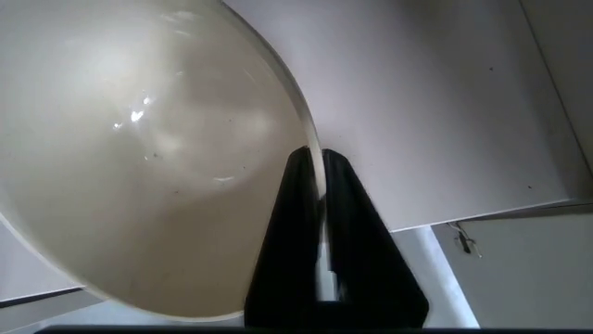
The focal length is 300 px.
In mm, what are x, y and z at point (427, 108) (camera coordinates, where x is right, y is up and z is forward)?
(85, 37, 193)

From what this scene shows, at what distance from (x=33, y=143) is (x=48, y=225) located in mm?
40

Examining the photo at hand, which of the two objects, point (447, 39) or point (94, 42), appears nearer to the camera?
point (94, 42)

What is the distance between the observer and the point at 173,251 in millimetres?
163

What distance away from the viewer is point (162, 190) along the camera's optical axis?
0.173 meters

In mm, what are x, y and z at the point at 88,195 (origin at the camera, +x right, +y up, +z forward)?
(-108, -16, 158)

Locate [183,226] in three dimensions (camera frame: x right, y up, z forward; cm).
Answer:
(-6.2, -3.4, 16.9)

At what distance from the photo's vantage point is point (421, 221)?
7.12 inches

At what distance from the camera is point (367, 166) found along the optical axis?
0.630ft

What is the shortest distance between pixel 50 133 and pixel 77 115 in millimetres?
14

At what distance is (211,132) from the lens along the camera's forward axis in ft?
0.553

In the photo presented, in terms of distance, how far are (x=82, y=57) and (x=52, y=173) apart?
58 mm

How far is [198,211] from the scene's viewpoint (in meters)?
0.172

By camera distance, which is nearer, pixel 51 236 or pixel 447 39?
pixel 51 236

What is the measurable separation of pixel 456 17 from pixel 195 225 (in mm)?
215

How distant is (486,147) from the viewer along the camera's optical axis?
18.2 cm

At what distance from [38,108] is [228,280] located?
12.0 centimetres

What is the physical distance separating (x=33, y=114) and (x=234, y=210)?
10.4cm

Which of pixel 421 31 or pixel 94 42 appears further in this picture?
pixel 421 31

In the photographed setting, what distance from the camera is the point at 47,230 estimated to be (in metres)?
0.146

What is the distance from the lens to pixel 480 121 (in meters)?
0.185
